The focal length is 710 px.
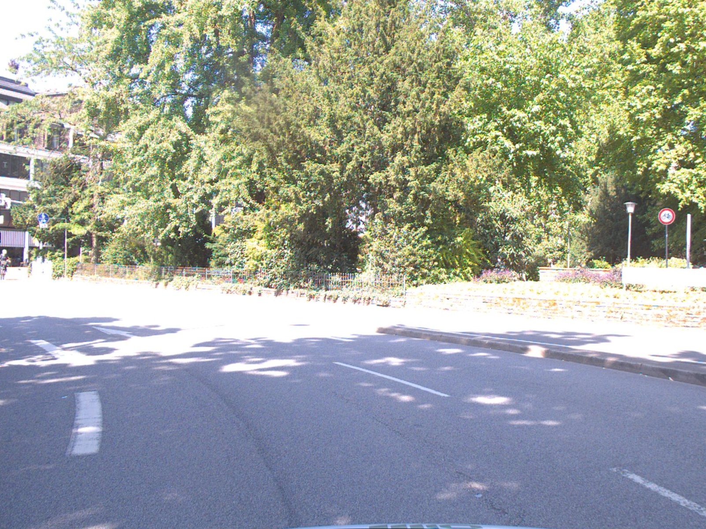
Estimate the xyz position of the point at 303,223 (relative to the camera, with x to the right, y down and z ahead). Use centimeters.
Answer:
(-173, -135, 2495)

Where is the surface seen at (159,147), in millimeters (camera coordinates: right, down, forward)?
(-8176, -4704, 30510)

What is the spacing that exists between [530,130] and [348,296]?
10.1m

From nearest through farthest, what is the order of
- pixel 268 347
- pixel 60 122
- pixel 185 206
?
pixel 268 347 < pixel 185 206 < pixel 60 122

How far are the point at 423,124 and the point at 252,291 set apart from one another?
10.0 meters

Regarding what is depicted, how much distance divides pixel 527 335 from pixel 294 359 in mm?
5231

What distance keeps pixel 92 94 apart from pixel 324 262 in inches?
563

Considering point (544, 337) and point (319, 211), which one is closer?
point (544, 337)

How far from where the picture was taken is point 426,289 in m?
21.7

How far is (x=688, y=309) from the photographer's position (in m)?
15.6

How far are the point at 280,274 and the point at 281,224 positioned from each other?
2.08 m

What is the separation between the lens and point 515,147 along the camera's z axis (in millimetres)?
27965

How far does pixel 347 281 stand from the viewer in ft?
84.8

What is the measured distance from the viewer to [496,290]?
19.9 m

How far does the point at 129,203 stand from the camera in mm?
37353

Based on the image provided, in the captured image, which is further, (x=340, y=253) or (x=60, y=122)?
(x=60, y=122)

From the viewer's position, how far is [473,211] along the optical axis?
24.2 meters

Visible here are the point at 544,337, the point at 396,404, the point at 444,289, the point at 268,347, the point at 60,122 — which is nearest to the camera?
the point at 396,404

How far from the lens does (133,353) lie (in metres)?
11.6

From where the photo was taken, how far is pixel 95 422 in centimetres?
684

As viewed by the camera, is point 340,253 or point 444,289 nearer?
point 444,289

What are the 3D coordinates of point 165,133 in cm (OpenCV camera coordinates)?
(-797, -533, 3073)

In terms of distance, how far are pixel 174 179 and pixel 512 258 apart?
1528 centimetres
